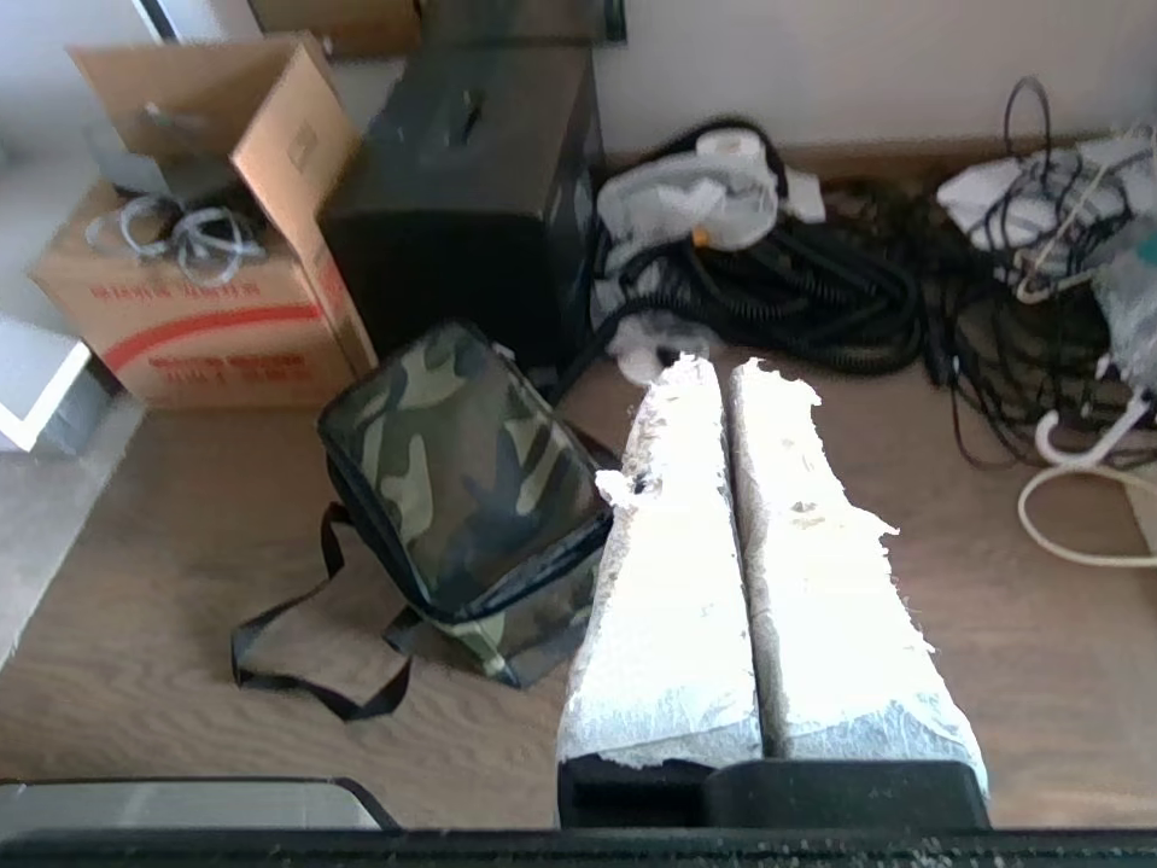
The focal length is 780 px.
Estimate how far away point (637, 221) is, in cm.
103.6
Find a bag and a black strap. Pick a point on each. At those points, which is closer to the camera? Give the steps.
Bag: at (477, 513), depth ≈ 69.1 cm
Black strap: at (251, 679), depth ≈ 77.5 cm
Depths: 69.1 < 77.5
Closer to the camera: bag
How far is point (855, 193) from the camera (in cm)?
118.9
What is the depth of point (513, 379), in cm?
77.3
